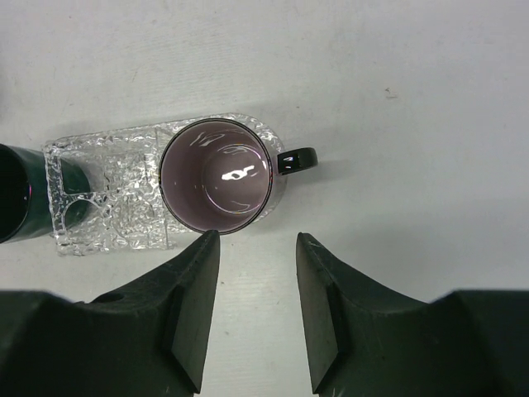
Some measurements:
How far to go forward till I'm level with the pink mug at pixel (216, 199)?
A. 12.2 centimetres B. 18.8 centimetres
A
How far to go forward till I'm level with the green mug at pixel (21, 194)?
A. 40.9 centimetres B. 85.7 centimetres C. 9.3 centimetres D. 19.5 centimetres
C
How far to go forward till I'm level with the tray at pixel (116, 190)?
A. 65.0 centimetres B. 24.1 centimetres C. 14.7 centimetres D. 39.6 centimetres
C
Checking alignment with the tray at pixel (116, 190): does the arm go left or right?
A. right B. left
B
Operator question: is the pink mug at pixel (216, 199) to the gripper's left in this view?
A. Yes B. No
A
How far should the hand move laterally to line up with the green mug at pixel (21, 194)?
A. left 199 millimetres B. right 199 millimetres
A
